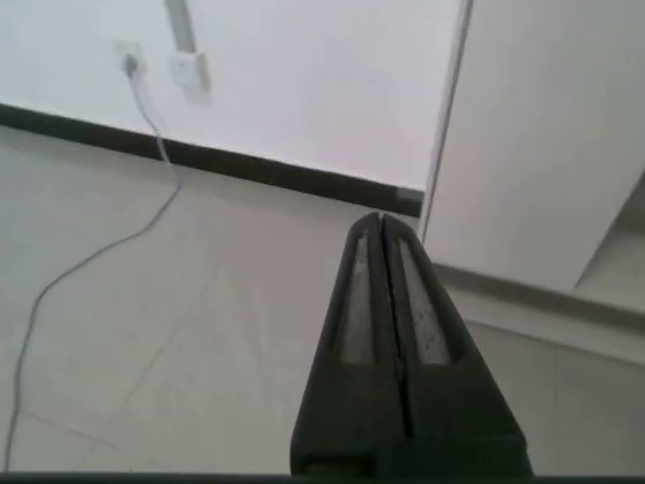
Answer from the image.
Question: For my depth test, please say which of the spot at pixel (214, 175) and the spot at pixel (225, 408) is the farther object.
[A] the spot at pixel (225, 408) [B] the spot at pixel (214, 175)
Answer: B

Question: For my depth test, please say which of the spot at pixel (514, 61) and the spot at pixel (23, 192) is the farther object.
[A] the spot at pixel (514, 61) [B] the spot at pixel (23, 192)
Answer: B

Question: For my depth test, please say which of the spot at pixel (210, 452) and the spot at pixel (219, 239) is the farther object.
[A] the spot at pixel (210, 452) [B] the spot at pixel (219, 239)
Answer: B

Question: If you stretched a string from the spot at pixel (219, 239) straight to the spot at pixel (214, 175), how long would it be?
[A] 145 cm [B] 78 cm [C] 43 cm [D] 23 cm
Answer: D

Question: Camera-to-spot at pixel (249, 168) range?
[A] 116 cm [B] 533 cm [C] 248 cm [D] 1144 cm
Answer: A

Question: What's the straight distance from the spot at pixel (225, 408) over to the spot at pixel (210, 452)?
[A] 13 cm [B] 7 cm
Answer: B

